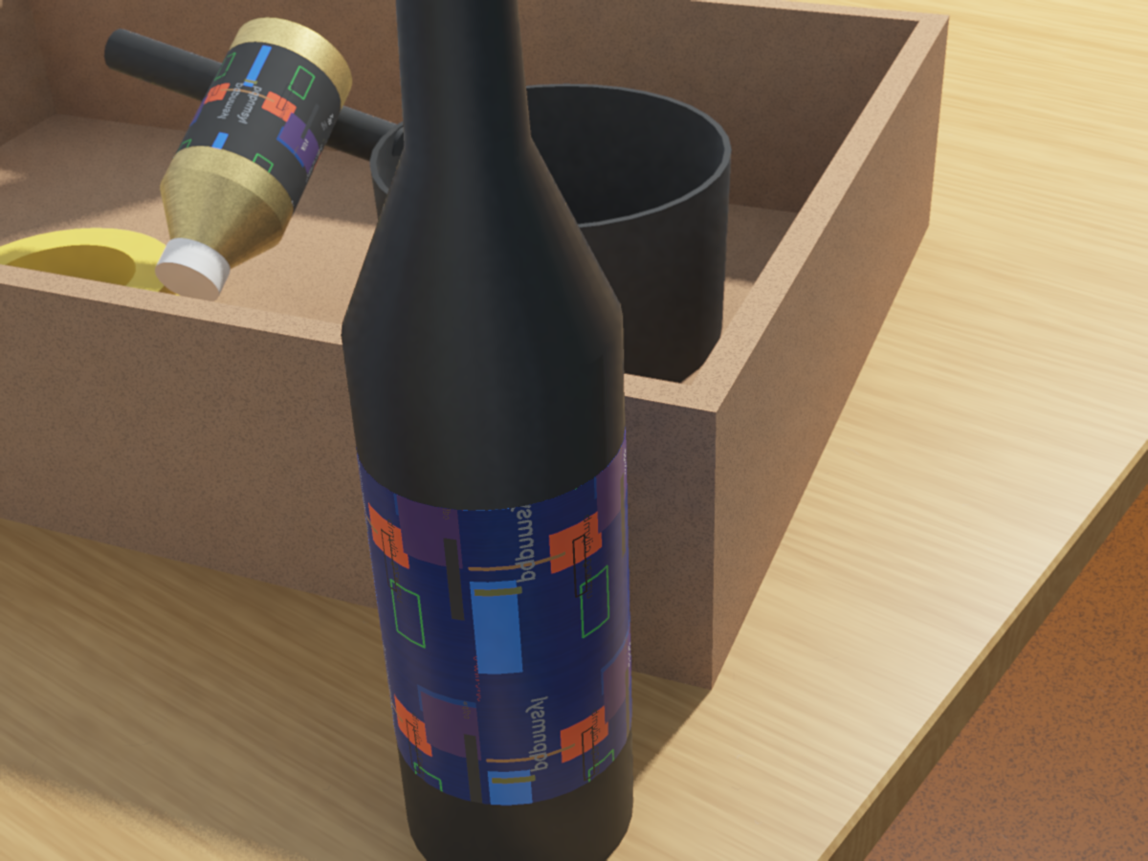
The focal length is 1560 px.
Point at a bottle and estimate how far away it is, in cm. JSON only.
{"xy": [249, 153], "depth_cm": 69.1}
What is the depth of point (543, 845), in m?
0.481
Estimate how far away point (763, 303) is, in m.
0.558
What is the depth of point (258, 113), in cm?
70.0
